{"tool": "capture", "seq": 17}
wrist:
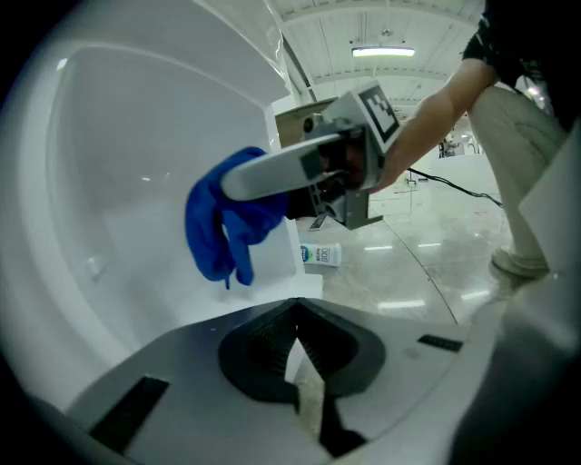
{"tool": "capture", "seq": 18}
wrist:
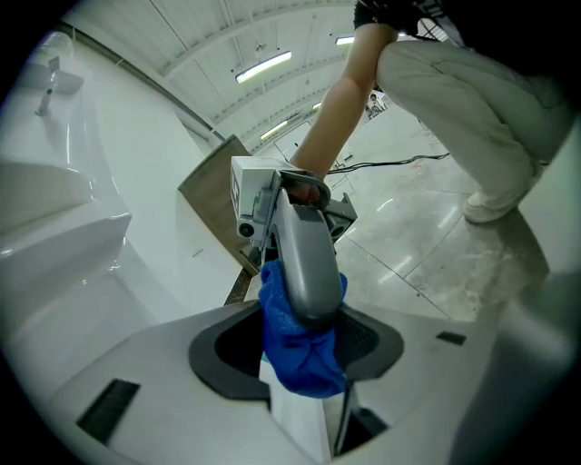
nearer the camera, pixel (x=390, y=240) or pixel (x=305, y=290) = Pixel (x=305, y=290)
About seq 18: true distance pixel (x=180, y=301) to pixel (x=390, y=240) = 751 mm
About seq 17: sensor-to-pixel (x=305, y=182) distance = 98 mm
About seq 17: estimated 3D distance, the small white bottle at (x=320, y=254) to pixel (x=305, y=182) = 305 mm
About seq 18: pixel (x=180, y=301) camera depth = 377 mm
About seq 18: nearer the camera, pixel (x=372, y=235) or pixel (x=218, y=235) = Pixel (x=372, y=235)
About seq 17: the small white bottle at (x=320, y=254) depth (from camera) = 377 mm
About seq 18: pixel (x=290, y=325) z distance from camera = 64 mm
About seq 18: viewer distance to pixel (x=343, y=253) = 499 mm
